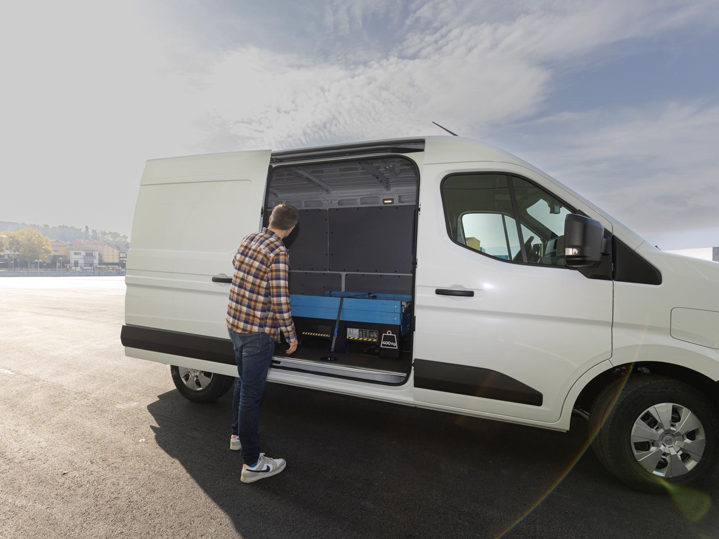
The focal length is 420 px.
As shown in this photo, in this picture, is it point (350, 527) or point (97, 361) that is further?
point (97, 361)

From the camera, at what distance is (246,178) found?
148 inches

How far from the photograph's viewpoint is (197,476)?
278 cm

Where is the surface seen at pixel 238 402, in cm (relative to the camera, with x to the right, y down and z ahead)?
(-86, 95, 300)

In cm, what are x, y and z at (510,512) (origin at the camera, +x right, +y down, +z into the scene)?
(88, 142, 251)

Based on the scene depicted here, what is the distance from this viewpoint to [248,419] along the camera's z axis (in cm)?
272

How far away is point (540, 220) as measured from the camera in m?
3.08

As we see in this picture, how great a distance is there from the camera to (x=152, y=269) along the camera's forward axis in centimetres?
400

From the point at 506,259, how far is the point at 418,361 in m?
0.94

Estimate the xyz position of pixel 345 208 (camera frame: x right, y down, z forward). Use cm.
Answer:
(-22, -92, 639)

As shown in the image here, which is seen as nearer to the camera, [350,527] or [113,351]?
[350,527]

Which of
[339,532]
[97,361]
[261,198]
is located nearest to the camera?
[339,532]

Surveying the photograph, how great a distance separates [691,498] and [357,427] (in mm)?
2312

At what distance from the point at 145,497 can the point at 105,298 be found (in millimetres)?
16616

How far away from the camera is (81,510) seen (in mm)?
2389

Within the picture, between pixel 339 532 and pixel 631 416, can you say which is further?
pixel 631 416

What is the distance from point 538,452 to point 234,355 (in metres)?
2.55

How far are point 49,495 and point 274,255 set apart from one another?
200 cm

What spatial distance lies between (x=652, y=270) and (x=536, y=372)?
93cm

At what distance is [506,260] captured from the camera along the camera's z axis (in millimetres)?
2917

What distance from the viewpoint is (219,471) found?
2858 mm

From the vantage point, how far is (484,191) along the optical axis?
10.7ft

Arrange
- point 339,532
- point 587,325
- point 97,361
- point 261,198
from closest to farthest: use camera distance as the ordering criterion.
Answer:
point 339,532
point 587,325
point 261,198
point 97,361
